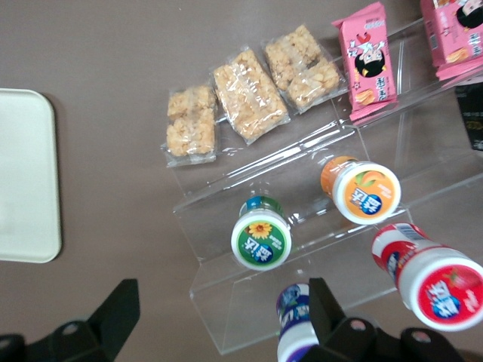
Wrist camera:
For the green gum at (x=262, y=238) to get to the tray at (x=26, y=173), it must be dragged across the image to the left.
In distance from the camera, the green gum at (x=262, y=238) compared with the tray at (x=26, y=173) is closer.
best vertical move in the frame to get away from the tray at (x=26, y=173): down
